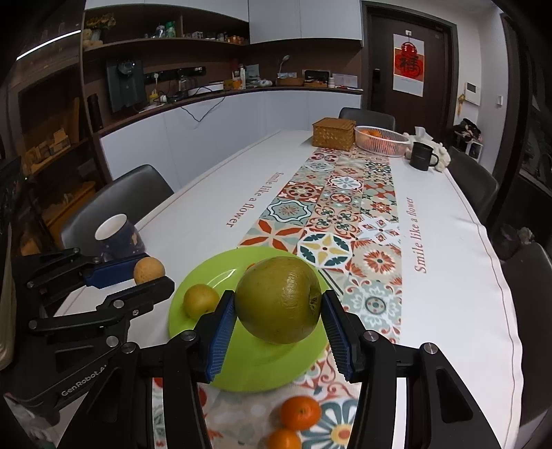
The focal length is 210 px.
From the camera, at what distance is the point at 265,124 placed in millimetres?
1834

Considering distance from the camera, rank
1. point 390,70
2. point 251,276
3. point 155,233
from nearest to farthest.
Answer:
point 251,276, point 155,233, point 390,70

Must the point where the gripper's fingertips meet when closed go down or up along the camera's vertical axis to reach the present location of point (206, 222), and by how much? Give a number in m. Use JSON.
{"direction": "up", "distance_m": 0.069}

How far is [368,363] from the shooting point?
0.212 ft

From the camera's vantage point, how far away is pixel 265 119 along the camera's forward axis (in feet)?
5.940

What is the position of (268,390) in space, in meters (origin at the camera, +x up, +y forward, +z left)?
(-0.171, 0.195, 0.012)

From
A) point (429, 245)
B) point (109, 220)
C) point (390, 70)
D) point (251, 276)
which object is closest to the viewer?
point (251, 276)

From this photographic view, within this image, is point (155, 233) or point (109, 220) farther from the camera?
point (155, 233)

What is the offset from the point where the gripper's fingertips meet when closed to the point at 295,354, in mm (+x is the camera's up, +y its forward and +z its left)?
(-96, 86, -17)

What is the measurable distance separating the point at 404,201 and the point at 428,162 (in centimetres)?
35.1

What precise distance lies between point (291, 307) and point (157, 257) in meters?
0.358

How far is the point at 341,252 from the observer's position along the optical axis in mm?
354

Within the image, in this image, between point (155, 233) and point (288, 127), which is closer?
point (155, 233)

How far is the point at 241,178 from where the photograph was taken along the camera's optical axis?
0.601 m

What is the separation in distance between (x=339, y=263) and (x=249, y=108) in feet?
5.490

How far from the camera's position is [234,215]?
0.455 meters

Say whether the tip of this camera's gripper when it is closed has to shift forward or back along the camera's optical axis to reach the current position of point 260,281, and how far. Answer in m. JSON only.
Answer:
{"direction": "back", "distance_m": 0.023}

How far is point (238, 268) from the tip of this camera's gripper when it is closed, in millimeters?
203

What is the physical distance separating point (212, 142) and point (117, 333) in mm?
1431

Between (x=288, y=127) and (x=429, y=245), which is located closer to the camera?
(x=429, y=245)

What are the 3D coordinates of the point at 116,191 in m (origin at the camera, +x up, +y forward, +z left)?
(0.127, 0.444, 0.441)

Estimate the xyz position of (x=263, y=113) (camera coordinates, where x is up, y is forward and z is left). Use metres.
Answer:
(1.172, 1.754, 0.146)

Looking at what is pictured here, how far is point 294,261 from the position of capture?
11.5 cm

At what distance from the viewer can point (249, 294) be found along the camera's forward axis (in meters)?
0.105

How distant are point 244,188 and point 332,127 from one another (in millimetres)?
466

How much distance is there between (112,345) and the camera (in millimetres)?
67

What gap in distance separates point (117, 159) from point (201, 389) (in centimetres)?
99.4
